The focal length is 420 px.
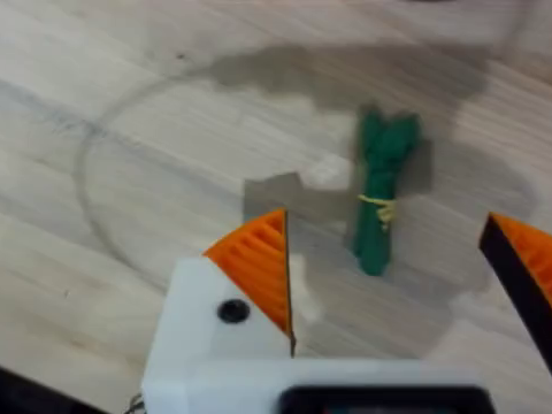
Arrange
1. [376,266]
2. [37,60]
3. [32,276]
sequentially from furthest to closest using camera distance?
[32,276] → [37,60] → [376,266]

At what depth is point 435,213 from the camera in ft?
0.901

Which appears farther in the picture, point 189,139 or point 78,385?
point 78,385

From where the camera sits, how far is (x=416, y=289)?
0.288 metres

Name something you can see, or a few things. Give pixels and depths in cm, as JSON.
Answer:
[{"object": "vegetable", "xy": [383, 190], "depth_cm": 25.6}]

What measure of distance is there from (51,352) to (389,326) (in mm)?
265

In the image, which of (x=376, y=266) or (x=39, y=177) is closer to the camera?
(x=376, y=266)

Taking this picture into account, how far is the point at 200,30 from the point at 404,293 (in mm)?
221

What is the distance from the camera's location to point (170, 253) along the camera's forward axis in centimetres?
30.5

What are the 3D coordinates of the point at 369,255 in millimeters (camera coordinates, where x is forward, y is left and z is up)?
(262, -59, -31)

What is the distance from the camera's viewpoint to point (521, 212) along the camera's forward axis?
26.8 cm

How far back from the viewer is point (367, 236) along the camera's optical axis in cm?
26.3

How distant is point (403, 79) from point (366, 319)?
0.540 ft

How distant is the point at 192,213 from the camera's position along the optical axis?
0.295 metres

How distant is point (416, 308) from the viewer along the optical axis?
29.1cm

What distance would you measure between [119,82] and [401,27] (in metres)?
0.183

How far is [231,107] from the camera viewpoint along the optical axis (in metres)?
0.275

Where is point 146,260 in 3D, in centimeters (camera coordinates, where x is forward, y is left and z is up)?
(30.8, 9.4, -3.9)
